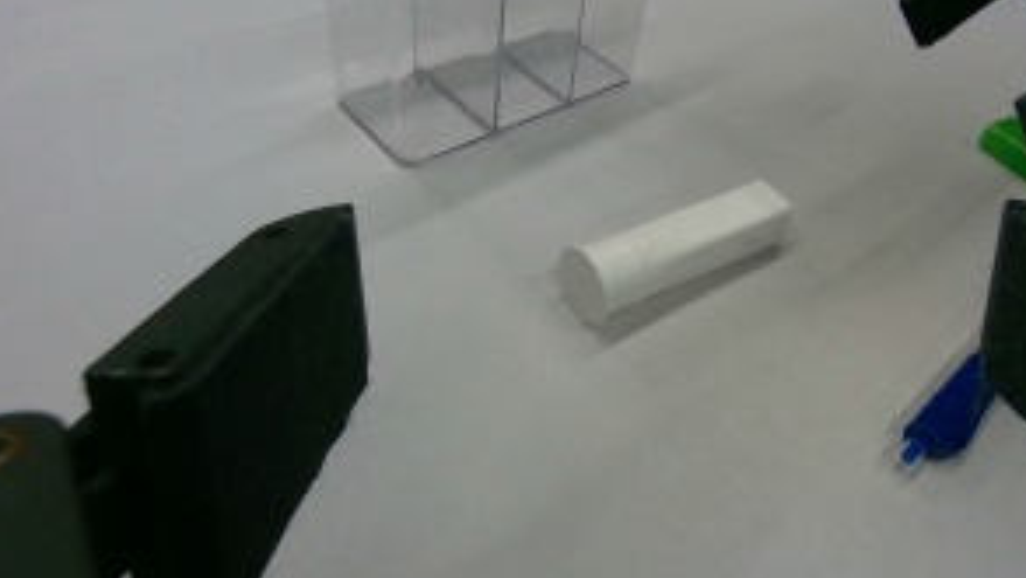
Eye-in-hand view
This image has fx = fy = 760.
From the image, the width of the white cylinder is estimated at 2.3 cm.
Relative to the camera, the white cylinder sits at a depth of 25.0 cm.
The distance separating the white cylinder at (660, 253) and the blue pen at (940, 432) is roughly 10.0 cm.
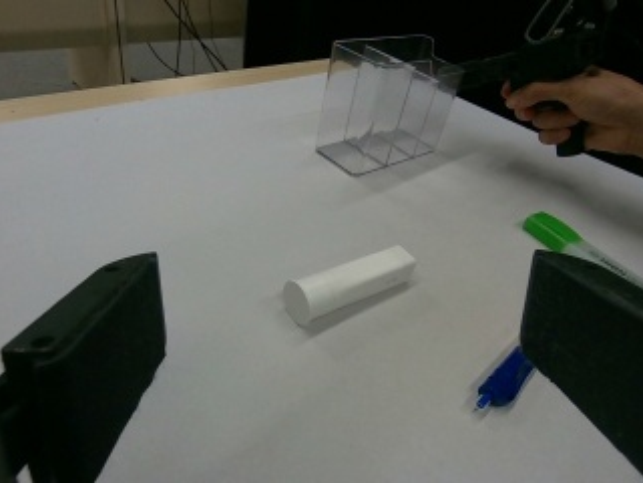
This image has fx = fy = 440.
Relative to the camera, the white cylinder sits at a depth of 24.3 cm.
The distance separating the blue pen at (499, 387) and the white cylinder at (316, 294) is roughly 10.8 cm.
